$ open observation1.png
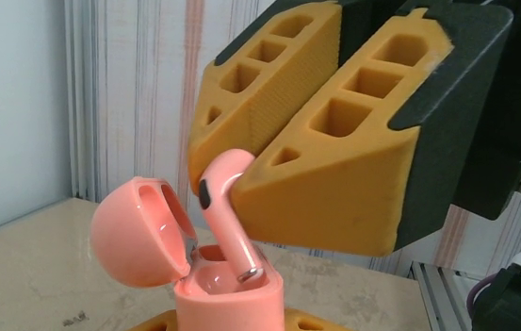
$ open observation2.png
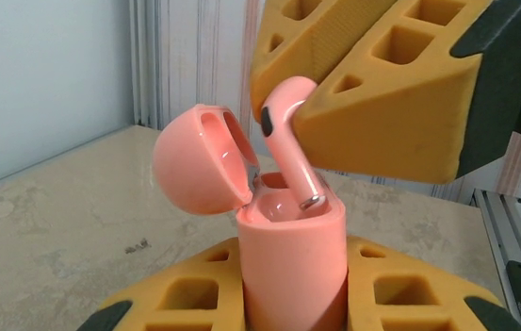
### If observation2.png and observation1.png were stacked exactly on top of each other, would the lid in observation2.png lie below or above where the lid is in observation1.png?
Above

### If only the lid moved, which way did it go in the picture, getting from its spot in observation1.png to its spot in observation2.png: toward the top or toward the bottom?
Toward the top

